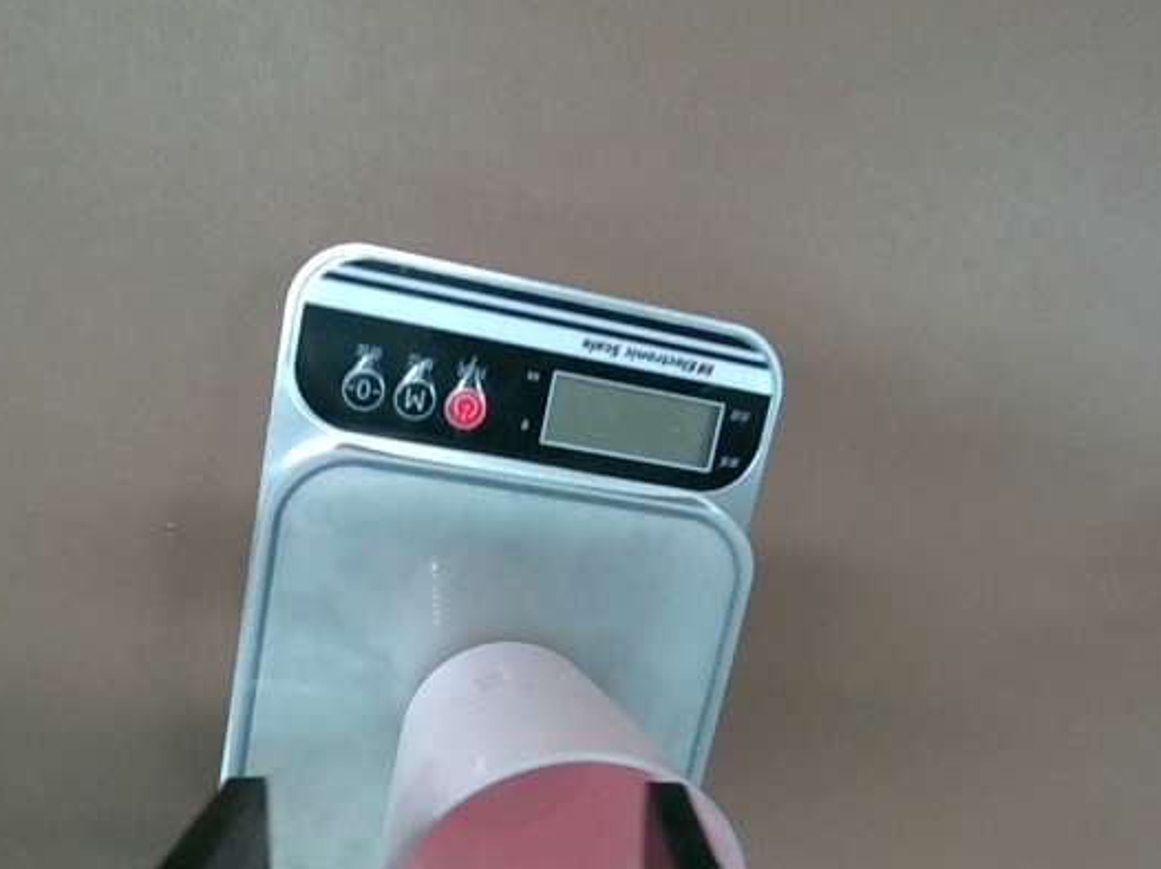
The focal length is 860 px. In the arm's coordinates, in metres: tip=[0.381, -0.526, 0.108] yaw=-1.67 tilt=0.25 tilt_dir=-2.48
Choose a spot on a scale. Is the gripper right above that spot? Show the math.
Scale: pixel (504, 596)
Spot straight below the gripper: (444, 755)
Gap right in the image ≈ 0.023 m
Gap up in the image ≈ 0.011 m
Image right, in the arm's axes = (cos(yaw), sin(yaw)) = (cos(-1.67), sin(-1.67)) = (-0.099, -0.995)
Image up, in the arm's axes = (-sin(yaw), cos(yaw)) = (0.995, -0.099)
Move = gap right × image right + gap up × image up = 0.023 × (-0.099, -0.995) + 0.011 × (0.995, -0.099) = (0.009, -0.024) m
New position = tip + move = (0.381, -0.526) + (0.009, -0.024) = (0.390, -0.550) m
Distance to move = √(0.009² + (-0.024)²) = 0.026 m
Lined up (within 0.02 m)? 0.026 ≥ 0.02, so no
